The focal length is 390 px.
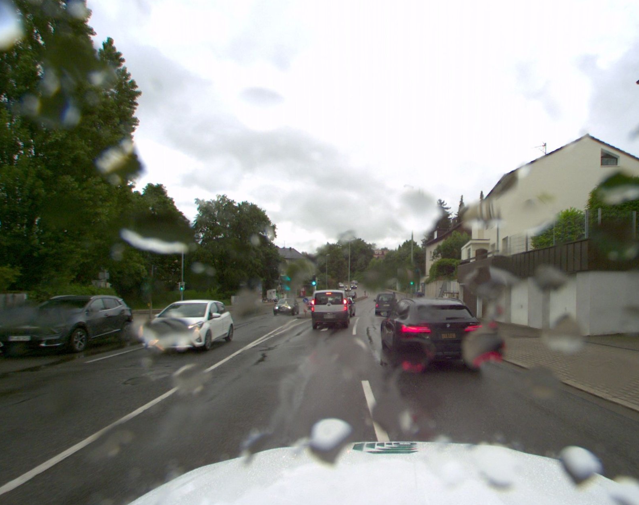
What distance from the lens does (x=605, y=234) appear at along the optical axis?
537 inches

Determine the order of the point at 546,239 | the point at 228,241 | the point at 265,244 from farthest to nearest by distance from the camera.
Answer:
the point at 265,244 → the point at 228,241 → the point at 546,239

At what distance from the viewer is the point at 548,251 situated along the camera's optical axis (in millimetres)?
14829

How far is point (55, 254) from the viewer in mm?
17688

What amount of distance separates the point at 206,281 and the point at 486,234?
41.6 m

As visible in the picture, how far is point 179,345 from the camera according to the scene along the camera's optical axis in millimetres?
11808

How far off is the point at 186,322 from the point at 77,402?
548 centimetres

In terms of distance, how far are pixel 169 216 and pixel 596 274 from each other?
200ft

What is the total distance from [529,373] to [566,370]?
0.72 meters

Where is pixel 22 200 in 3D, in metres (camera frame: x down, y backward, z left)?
(-1.74, -16.54, 10.66)

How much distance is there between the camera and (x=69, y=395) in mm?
6759

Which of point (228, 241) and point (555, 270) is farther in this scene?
point (228, 241)

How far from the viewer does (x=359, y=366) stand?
8.21 m

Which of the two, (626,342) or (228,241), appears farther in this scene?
(228,241)

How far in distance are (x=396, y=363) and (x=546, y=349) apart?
522 centimetres

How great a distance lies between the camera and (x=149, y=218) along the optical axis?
26.4 metres

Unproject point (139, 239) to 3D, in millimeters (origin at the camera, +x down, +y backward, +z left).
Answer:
(-633, -26291, 10754)

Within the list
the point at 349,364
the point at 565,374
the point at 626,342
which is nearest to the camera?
the point at 565,374

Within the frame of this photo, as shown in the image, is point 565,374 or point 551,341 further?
point 551,341

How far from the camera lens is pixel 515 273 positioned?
1780 cm

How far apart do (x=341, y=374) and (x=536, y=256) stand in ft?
40.1

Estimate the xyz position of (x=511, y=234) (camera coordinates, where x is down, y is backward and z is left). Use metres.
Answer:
(-1.20, -24.78, -12.93)

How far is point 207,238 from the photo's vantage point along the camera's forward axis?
6197 centimetres
